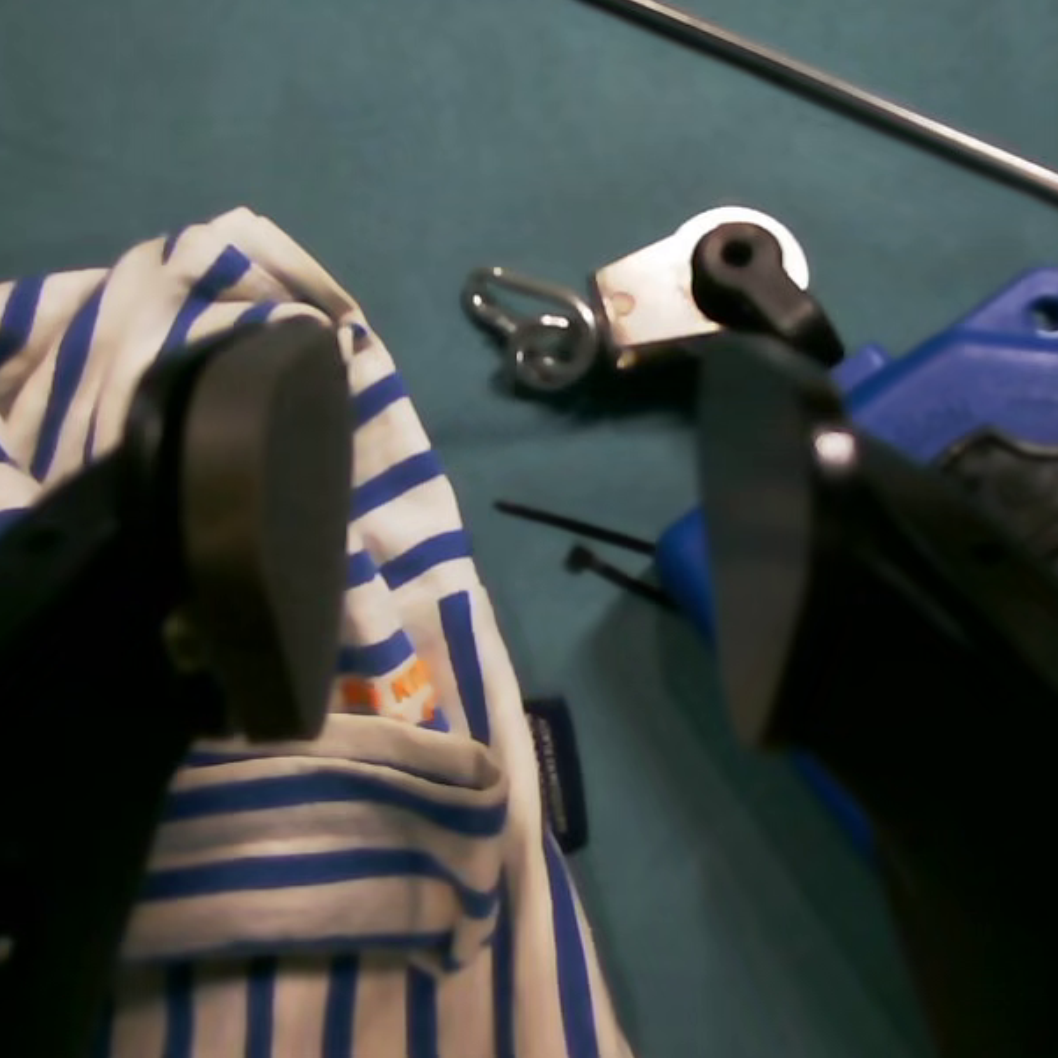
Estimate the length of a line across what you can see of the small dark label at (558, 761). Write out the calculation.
Actual span ≈ 3.2 cm
Edges: (544, 696), (577, 849)
Span in the image = sqrt((577 - 544)^2 + (849 - 696)^2) = 157 px
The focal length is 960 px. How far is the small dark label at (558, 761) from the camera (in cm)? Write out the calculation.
Distance = focal length * actual span / span in the image = 960 * 3.2 / 157 = 19.6 cm
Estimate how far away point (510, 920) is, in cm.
18.1
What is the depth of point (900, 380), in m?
0.176
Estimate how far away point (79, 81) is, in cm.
24.5
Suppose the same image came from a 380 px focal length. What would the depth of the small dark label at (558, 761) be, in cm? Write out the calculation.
Distance = focal length * actual span / span in the image = 380 * 3.2 / 157 = 7.7 cm
